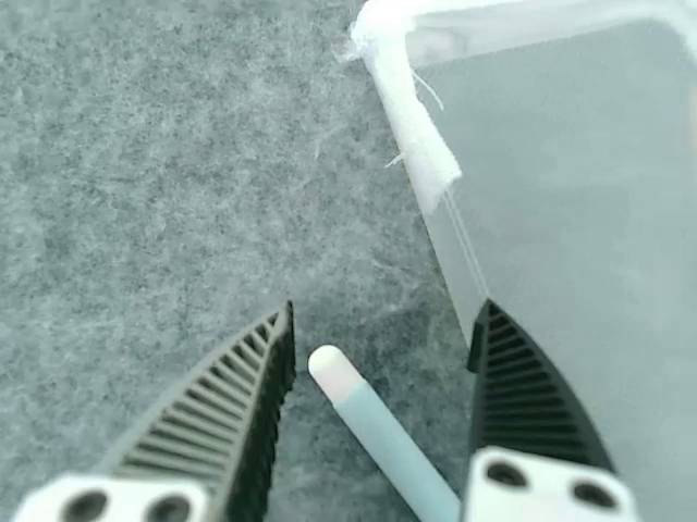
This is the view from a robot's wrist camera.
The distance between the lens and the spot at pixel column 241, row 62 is 167 mm.
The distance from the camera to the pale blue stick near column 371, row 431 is 142 mm.
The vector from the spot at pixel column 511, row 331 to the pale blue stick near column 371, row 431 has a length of 53 mm.
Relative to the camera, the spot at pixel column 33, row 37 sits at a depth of 167 mm.
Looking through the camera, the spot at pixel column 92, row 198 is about 157 mm away.
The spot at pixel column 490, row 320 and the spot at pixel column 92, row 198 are 127 mm apart.
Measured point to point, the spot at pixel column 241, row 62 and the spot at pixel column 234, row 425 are 125 mm apart.
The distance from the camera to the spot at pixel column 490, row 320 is 119 mm.
